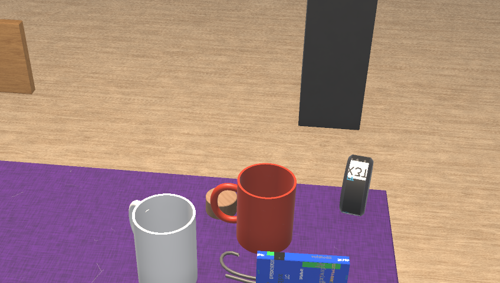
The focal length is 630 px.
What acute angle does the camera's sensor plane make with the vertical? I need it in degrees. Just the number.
34
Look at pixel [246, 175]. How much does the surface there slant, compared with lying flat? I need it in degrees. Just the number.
90
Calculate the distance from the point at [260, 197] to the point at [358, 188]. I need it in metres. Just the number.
0.152
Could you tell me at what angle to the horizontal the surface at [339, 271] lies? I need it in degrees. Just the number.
90
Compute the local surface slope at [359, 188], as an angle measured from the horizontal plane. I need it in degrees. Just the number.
58
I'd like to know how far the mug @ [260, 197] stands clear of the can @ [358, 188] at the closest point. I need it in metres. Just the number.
0.070
